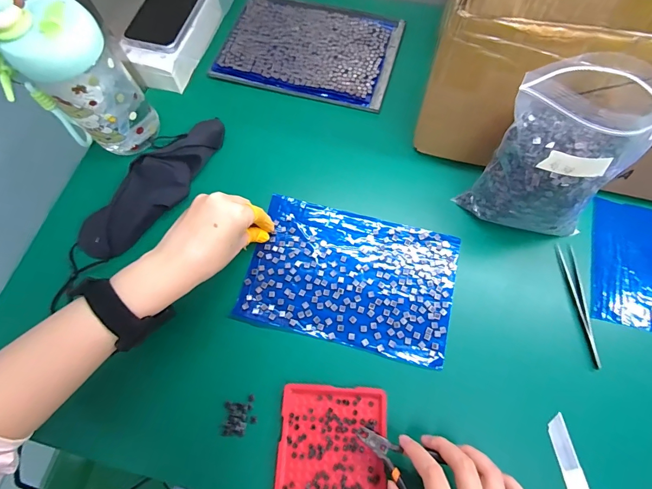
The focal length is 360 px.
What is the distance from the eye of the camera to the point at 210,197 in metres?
0.34

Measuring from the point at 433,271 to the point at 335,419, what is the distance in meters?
0.19

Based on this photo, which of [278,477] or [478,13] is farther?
[278,477]

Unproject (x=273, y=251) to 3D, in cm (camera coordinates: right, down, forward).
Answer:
(-6.0, 0.9, 42.2)

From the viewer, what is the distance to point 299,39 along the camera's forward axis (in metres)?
0.54

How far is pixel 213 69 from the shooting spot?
1.728ft

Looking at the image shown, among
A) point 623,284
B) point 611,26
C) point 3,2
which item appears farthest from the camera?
point 623,284

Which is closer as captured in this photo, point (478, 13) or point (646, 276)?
point (478, 13)

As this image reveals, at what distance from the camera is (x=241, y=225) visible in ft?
1.14

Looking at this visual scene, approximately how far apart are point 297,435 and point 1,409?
23.5 cm

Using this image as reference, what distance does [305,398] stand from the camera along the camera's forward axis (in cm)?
36.2

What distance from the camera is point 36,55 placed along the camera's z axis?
346 millimetres

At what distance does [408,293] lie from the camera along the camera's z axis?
15.73 inches

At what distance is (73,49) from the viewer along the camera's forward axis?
0.35 meters

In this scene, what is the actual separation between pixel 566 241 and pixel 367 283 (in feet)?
0.77

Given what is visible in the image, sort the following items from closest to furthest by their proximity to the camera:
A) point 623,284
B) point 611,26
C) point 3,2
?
point 611,26, point 3,2, point 623,284

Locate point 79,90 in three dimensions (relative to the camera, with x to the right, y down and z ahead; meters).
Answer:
(-0.254, -0.159, 0.376)

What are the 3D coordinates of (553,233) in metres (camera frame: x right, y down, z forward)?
(0.255, -0.012, 0.401)

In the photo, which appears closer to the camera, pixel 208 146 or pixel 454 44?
pixel 454 44

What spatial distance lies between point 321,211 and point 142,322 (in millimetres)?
223

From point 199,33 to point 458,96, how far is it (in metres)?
0.38

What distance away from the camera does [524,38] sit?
11.81 inches

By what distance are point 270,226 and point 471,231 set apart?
25.3 cm
